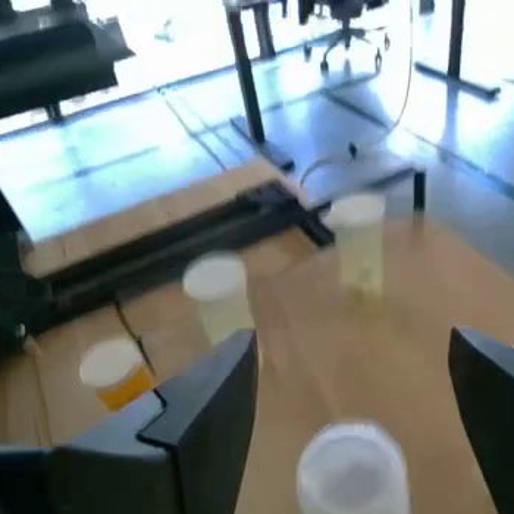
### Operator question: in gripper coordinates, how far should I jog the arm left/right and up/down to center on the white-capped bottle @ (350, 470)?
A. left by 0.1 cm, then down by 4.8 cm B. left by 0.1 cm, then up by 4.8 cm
A

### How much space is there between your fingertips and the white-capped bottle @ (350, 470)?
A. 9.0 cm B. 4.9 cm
B

